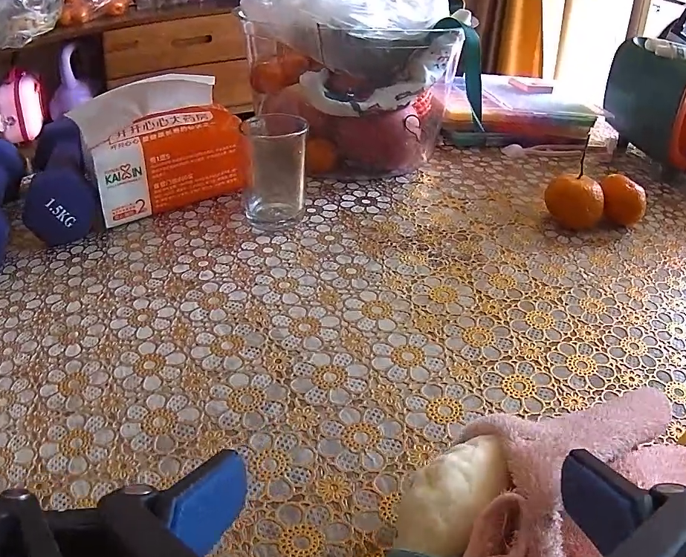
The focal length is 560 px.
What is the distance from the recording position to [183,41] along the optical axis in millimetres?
1417

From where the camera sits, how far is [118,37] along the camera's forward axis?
1338 mm

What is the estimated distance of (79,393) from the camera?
28.8cm

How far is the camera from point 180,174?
43.4cm

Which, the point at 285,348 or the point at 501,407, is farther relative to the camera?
the point at 285,348

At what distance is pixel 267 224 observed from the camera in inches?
17.18

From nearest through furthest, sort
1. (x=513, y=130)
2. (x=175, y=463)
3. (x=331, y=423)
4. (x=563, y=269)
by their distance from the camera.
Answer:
1. (x=175, y=463)
2. (x=331, y=423)
3. (x=563, y=269)
4. (x=513, y=130)

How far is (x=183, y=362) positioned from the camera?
12.29 inches

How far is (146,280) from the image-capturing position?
37.6 centimetres

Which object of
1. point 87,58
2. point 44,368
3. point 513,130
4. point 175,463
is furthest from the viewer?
point 87,58

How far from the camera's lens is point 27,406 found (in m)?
0.28

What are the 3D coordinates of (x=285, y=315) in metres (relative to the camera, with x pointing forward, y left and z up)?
(0.349, 0.037, -0.023)

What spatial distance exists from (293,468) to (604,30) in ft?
5.50

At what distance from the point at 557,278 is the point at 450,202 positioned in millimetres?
126

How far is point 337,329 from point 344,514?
0.420 feet

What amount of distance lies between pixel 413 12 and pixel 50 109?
1385 mm

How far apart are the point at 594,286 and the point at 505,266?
70mm

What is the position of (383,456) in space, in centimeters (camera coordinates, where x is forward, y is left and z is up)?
(26.2, -1.9, -8.7)

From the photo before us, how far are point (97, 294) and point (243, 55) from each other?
1.31m

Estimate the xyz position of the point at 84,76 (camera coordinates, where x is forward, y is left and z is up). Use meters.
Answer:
(1.422, 0.760, 0.595)

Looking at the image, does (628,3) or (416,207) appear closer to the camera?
(416,207)

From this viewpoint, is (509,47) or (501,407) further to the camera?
(509,47)

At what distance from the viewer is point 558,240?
17.13 inches
